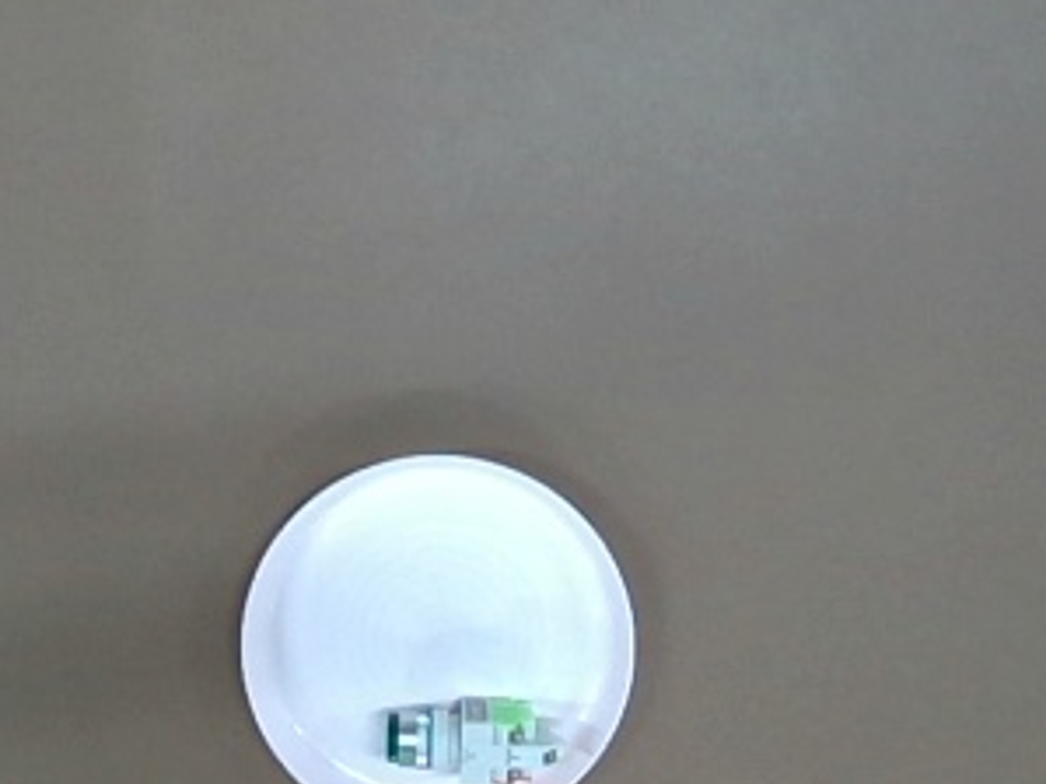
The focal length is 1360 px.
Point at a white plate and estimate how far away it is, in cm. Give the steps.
Position in the image: (432, 575)
Edge pixels: (243, 647), (631, 647)
Size in pixels = 631 − 243 = 388 px
Physical size ≈ 18.4 cm
Depth = focal length × physical size ÷ size in pixels = 1360 × 18.4 ÷ 388 = 64.5 cm
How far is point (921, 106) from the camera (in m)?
0.631
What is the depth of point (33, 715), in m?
0.655
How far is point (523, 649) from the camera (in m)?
0.648
